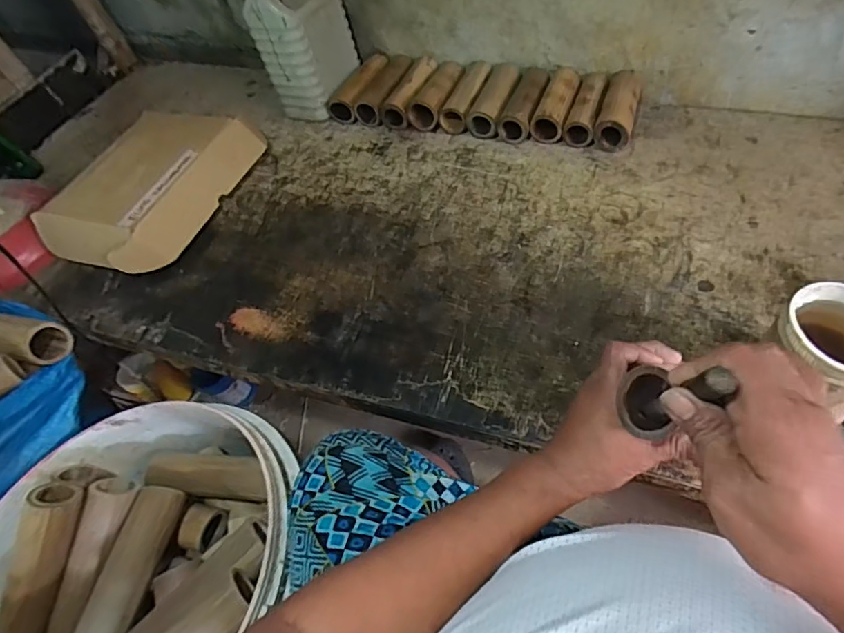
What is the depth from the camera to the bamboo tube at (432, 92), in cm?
94.2
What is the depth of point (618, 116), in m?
0.833
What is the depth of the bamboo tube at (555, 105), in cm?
88.9
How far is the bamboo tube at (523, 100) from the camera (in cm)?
89.9
